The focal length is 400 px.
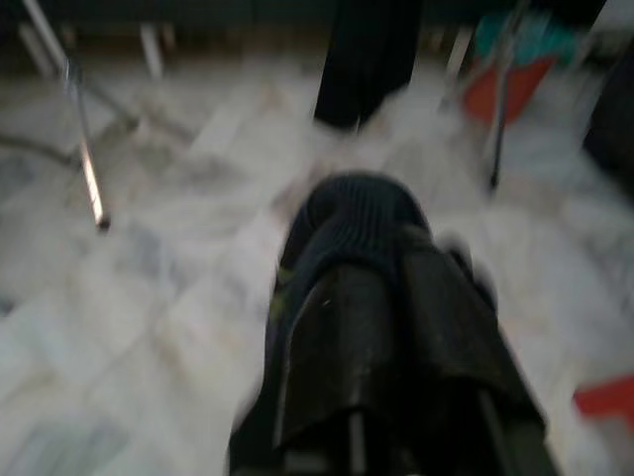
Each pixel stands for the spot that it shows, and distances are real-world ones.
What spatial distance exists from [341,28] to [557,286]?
2.423 ft

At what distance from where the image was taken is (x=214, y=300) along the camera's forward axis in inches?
33.43

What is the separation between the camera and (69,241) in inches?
35.98

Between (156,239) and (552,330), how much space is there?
907 millimetres

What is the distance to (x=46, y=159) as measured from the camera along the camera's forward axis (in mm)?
1070

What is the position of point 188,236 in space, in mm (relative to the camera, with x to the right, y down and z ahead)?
(-310, 8, 940)

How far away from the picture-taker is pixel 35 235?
0.92 m

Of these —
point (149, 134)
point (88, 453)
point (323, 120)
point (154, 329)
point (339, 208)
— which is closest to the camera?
point (339, 208)

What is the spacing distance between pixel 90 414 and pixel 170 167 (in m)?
0.63

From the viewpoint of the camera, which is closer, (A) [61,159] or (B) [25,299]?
(B) [25,299]

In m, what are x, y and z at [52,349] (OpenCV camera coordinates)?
(-0.528, 0.229, 0.778)

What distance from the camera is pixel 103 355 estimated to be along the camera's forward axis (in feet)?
2.54

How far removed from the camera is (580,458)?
0.72m

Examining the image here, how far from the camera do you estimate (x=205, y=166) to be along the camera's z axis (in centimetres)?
108.9

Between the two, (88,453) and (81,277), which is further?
(81,277)

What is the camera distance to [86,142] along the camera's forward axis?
2.861 feet

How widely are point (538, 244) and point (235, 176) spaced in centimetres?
79.1

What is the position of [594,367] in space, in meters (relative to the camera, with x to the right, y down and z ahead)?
(0.565, 0.277, 0.820)

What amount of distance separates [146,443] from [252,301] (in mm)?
316

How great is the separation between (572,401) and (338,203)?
2.993ft

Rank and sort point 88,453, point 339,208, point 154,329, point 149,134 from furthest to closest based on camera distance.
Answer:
point 149,134 > point 154,329 > point 88,453 > point 339,208

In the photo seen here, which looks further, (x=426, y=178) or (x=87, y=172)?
(x=426, y=178)

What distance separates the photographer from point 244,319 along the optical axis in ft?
2.72
